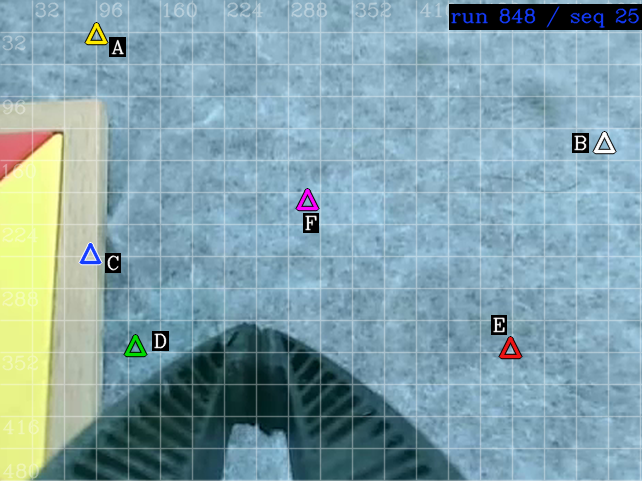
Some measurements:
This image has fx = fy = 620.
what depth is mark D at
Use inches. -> 6.0 inches
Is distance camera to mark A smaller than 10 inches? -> yep
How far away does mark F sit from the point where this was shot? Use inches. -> 6.6 inches
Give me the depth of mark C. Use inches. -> 6.0 inches
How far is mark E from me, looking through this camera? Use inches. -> 6.2 inches
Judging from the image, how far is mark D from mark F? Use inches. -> 2.3 inches
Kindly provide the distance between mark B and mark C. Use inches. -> 5.7 inches
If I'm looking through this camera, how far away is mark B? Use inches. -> 7.2 inches
